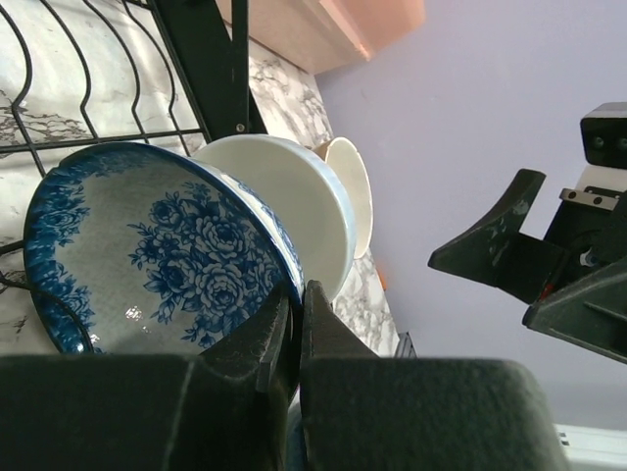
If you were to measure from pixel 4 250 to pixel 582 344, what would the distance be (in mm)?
296

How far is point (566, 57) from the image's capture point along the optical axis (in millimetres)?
625

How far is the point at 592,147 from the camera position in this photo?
287 mm

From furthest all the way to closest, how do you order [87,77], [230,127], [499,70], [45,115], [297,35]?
1. [499,70]
2. [297,35]
3. [230,127]
4. [87,77]
5. [45,115]

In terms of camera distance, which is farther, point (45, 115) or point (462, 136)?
point (462, 136)

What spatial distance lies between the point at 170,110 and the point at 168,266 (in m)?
0.172

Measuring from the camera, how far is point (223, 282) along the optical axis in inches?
6.49

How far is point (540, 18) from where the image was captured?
0.626 metres

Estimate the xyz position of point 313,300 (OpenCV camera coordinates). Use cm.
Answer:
(-0.1, 1.9, 12.0)

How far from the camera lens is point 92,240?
0.527 ft

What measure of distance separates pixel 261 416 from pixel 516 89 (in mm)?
754

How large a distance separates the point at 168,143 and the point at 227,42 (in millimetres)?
84

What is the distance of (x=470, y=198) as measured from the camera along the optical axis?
716 mm

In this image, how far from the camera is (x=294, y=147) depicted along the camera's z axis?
0.667ft

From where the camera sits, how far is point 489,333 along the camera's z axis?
2.483 ft

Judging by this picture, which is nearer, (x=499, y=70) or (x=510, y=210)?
(x=510, y=210)

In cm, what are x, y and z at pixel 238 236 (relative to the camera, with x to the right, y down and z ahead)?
(-3.2, -0.1, 15.5)

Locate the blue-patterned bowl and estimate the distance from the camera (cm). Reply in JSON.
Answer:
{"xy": [147, 255], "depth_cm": 16.8}
